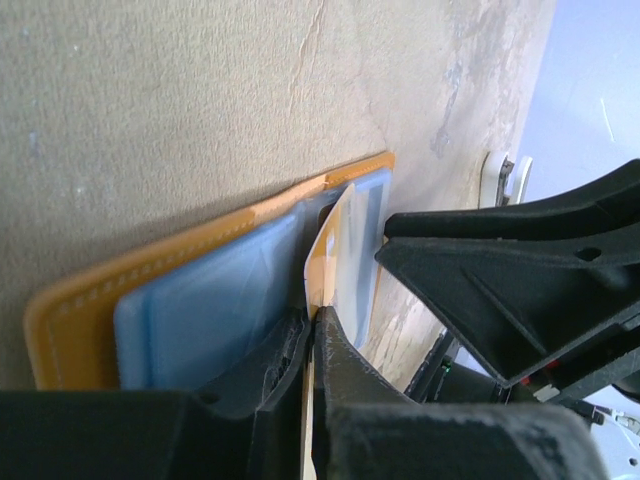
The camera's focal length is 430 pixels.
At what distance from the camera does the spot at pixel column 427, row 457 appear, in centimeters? Approx. 2.9 cm.
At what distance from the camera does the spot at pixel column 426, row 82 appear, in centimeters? Approx. 20.9 cm.
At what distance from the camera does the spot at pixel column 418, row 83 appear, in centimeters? Approx. 20.1 cm.
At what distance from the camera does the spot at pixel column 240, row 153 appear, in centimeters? Approx. 11.3 cm.
